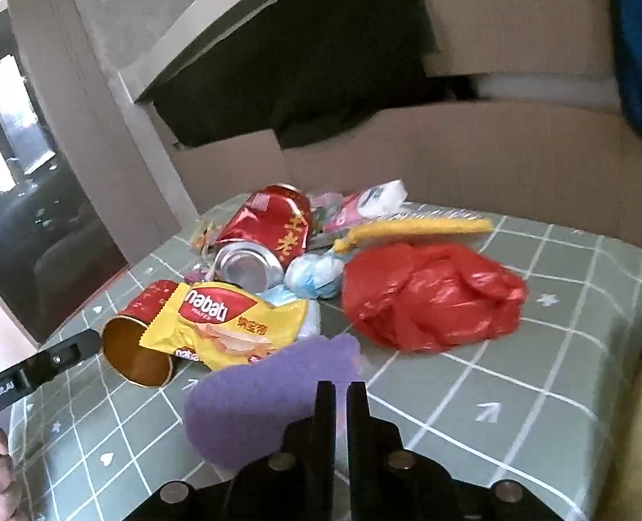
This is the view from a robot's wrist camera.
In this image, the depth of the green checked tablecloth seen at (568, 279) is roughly 21 cm.
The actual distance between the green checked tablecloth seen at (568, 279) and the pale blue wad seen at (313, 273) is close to 19 cm.
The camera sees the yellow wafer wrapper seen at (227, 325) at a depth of 22 cm.
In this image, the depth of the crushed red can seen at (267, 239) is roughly 31 cm.
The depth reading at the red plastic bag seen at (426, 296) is 18 cm.
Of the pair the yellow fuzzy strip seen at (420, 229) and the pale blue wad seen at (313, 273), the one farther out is the pale blue wad.
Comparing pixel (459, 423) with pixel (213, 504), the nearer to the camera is pixel (213, 504).
